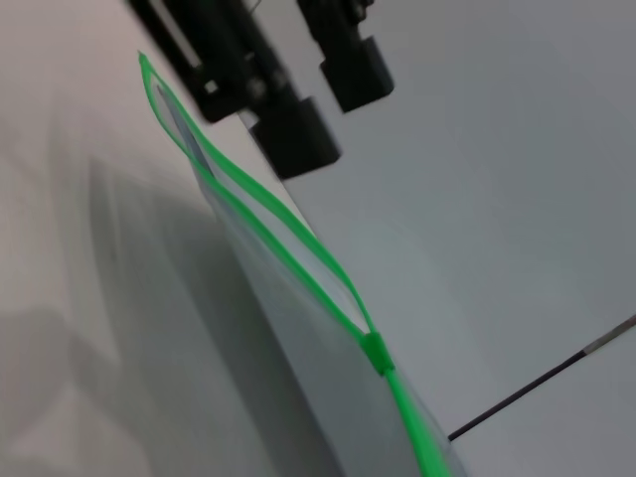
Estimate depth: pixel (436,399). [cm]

roughly 47.3 centimeters

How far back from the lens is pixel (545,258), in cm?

roughly 43.0 centimeters

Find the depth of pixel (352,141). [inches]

roughly 21.5 inches

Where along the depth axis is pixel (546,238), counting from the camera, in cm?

roughly 43.2 centimeters

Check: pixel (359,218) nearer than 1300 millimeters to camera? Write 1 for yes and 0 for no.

1

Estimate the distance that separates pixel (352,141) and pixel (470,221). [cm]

roughly 14.0 centimeters

